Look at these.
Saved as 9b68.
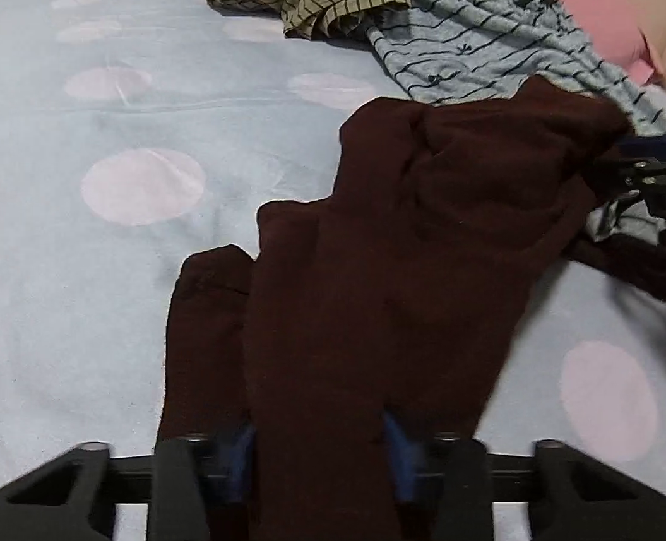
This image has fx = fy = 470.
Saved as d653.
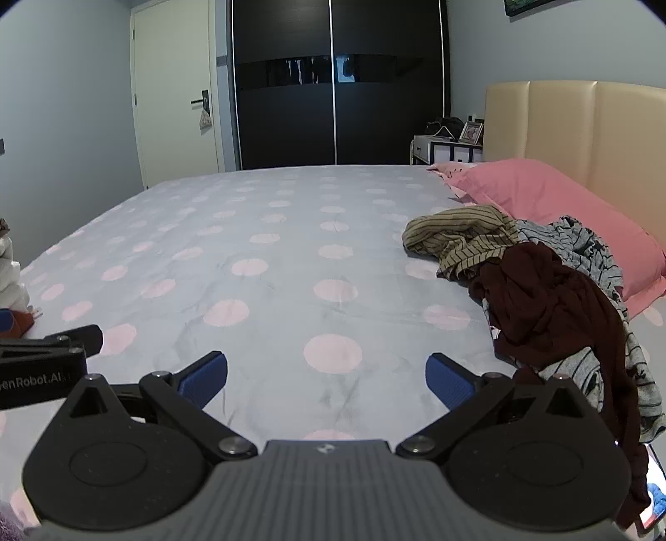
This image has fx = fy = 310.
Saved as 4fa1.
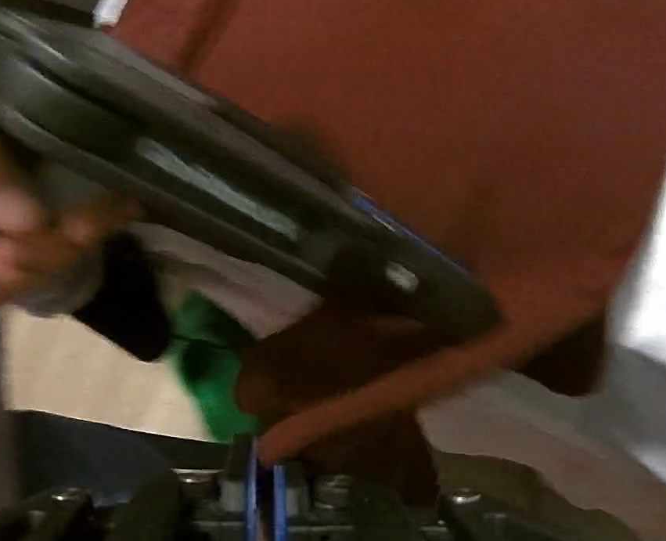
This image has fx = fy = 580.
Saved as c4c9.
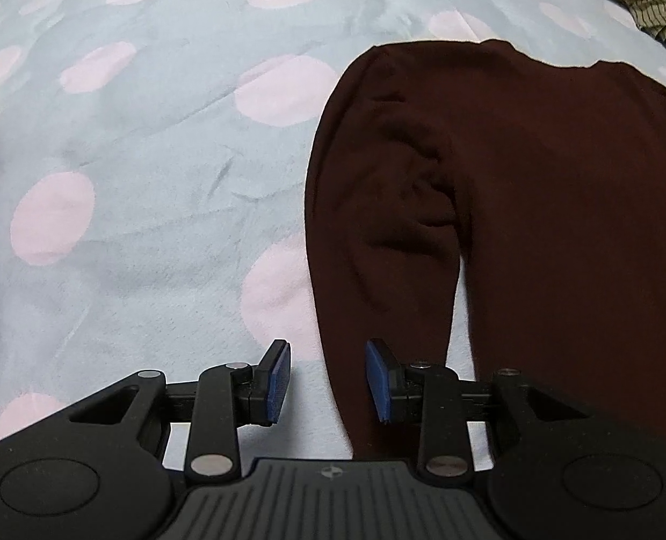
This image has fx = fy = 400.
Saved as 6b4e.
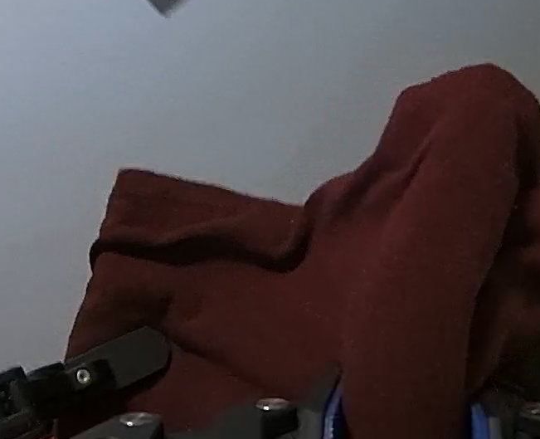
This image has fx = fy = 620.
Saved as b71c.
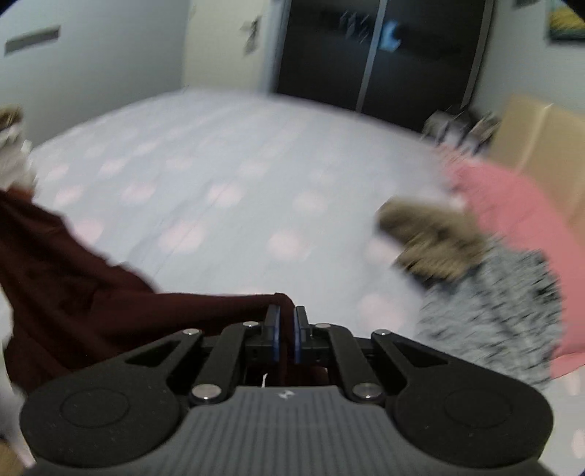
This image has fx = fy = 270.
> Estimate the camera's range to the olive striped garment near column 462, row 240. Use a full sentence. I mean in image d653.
From the lens, the olive striped garment near column 462, row 240 is about 52.1 cm away.
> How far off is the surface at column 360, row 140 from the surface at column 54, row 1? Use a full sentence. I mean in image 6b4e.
The surface at column 54, row 1 and the surface at column 360, row 140 are 78.1 cm apart.
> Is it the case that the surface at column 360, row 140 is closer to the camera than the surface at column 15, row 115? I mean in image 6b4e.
No.
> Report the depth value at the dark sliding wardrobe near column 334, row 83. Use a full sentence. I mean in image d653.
Along the camera's viewing axis, the dark sliding wardrobe near column 334, row 83 is 209.2 cm out.
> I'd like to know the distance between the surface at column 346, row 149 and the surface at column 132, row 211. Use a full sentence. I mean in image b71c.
The distance from the surface at column 346, row 149 to the surface at column 132, row 211 is 72.0 cm.
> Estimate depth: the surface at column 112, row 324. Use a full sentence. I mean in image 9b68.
The depth of the surface at column 112, row 324 is 19.1 cm.
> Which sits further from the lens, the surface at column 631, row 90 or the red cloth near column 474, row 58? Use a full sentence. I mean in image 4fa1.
Seen from the camera, of the red cloth near column 474, row 58 and the surface at column 631, row 90 the further one is the red cloth near column 474, row 58.
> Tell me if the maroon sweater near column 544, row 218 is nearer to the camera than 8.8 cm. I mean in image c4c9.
No.
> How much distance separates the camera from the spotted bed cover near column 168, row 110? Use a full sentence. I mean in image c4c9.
Looking through the camera, the spotted bed cover near column 168, row 110 is about 24.9 cm away.
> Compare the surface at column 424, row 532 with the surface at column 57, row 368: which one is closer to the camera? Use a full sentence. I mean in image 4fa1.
Checking the surface at column 424, row 532 against the surface at column 57, row 368, the one with less depth is the surface at column 424, row 532.
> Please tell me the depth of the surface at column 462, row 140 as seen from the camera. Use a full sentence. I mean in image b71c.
The distance between the lens and the surface at column 462, row 140 is 137.0 cm.
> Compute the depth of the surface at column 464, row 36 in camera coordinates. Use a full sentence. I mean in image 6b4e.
The surface at column 464, row 36 appears at a camera distance of 156.2 cm.
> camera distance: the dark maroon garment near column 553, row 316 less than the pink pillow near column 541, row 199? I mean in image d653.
Yes.
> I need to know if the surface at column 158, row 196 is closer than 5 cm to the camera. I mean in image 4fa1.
No.
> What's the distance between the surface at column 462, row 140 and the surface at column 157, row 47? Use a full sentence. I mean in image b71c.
The straight-line distance between the surface at column 462, row 140 and the surface at column 157, row 47 is 254.2 cm.
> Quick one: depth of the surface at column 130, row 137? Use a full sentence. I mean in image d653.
The z-distance from the camera to the surface at column 130, row 137 is 212.7 cm.
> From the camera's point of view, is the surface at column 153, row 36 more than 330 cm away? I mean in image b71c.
No.
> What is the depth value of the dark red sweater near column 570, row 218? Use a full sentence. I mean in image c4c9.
The dark red sweater near column 570, row 218 has a depth from the camera of 21.9 cm.
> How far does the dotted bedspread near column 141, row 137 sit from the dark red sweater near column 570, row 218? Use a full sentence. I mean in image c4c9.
The actual distance between the dark red sweater near column 570, row 218 and the dotted bedspread near column 141, row 137 is close to 28.5 cm.
